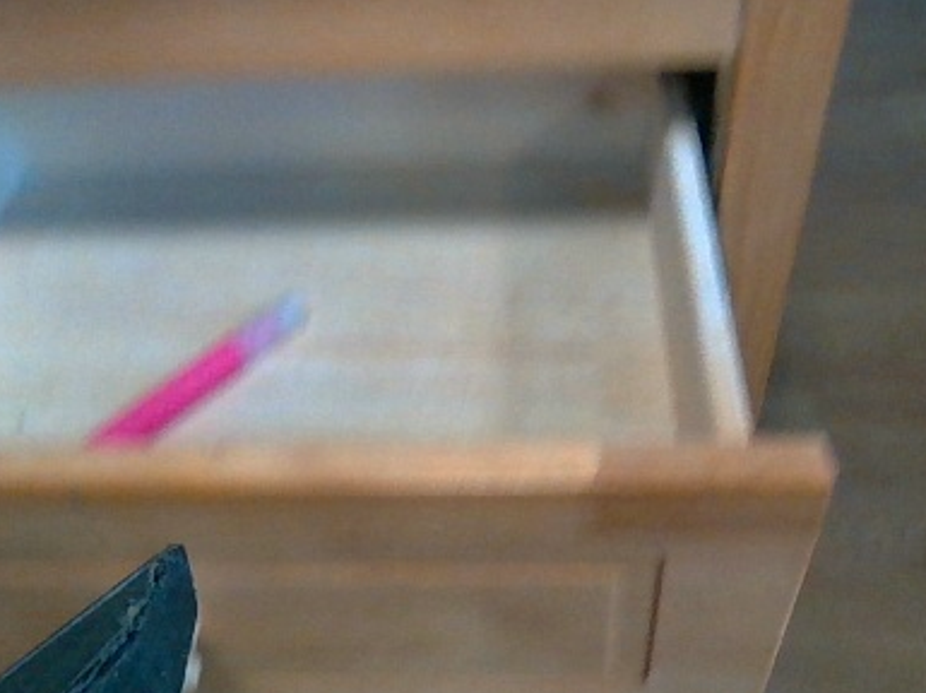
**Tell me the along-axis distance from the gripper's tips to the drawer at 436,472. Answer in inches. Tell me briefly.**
Looks like 4.5 inches.

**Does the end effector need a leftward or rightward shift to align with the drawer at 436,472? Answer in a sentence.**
That's left.

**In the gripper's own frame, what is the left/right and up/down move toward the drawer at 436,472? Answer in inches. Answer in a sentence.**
Shift 0.8 inches to the left and 2.9 inches down.

